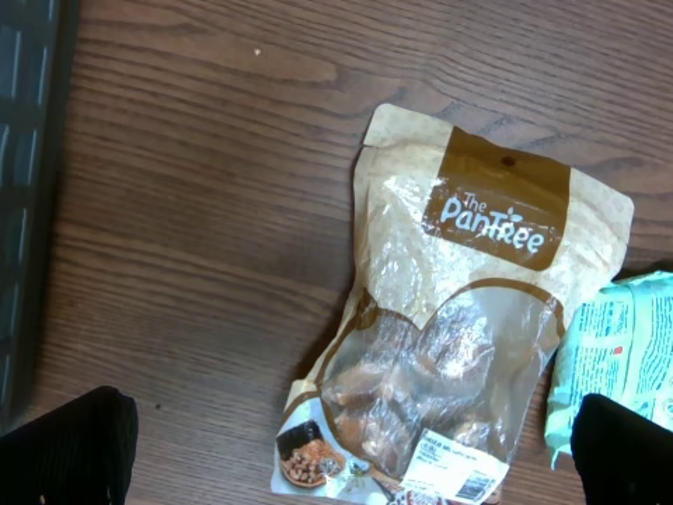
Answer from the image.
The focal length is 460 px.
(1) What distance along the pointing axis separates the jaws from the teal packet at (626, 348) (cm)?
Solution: around 13 cm
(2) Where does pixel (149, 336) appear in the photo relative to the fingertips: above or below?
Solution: above
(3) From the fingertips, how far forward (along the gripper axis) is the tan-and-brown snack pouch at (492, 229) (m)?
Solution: around 0.14 m
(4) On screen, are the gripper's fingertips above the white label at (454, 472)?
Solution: yes
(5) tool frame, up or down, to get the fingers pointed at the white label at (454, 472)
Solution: down
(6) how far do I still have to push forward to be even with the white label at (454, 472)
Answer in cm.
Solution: around 10 cm
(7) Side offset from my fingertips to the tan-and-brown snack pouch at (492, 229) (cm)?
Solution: 7 cm right
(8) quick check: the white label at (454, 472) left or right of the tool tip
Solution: right
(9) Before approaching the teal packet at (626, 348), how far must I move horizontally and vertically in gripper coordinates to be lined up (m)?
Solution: 0.16 m right, then 0.09 m down
